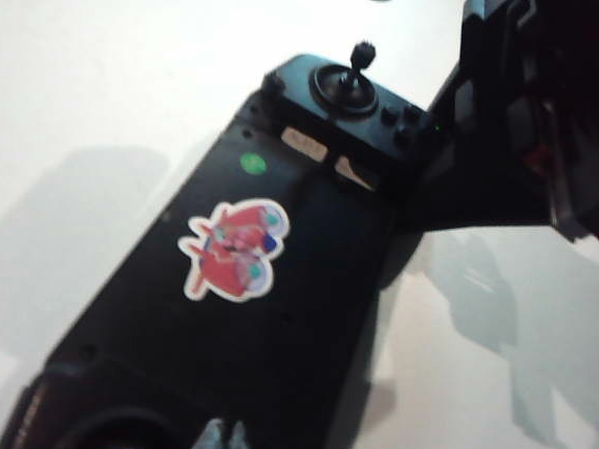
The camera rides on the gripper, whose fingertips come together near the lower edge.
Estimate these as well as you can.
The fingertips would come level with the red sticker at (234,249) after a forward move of 0.077 m.
